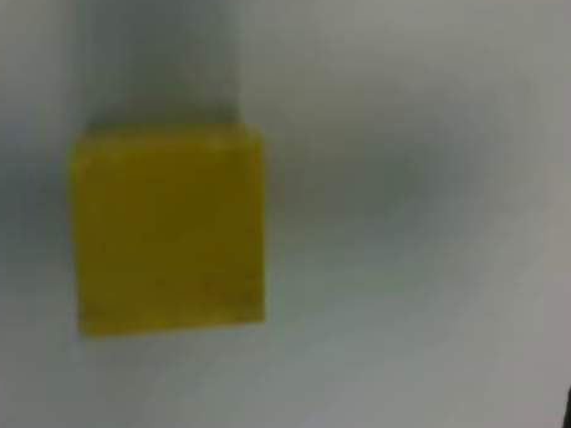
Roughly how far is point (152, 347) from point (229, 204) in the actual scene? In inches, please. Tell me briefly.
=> The distance from point (152, 347) to point (229, 204) is 2.5 in.
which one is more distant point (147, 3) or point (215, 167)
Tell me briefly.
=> Between point (147, 3) and point (215, 167), the more distant from the lens is point (147, 3).
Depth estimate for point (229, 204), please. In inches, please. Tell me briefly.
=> The distance from the camera to point (229, 204) is 6.3 in.
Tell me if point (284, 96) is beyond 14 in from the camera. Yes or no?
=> No.
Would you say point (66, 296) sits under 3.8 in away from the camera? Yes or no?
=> No.
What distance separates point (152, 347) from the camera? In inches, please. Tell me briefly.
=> Point (152, 347) appears at a camera distance of 8.1 in.
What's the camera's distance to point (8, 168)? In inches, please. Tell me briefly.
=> From the lens, point (8, 168) is about 7.5 in away.
